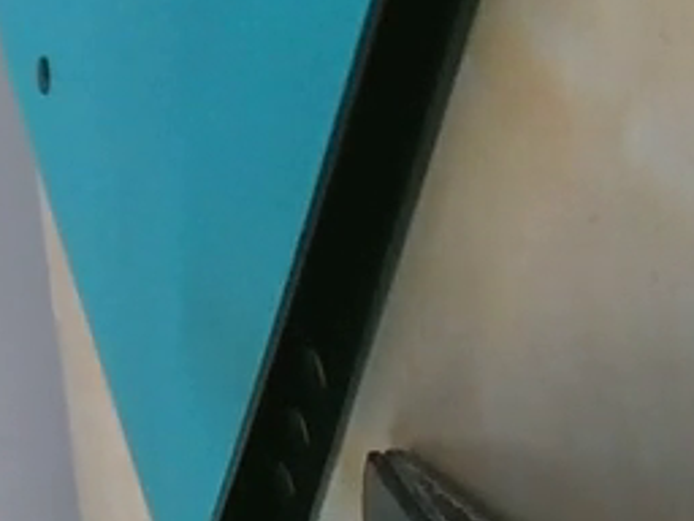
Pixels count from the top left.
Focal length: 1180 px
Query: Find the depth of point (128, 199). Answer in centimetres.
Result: Approximately 19.6 cm.
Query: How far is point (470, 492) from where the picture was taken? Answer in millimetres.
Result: Approximately 127 mm.
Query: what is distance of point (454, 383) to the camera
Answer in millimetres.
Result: Approximately 125 mm.
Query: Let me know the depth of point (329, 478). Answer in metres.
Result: Approximately 0.167 m.
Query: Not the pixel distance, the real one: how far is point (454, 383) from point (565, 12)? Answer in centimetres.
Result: Approximately 4.4 cm.
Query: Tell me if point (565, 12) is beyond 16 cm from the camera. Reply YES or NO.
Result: NO.
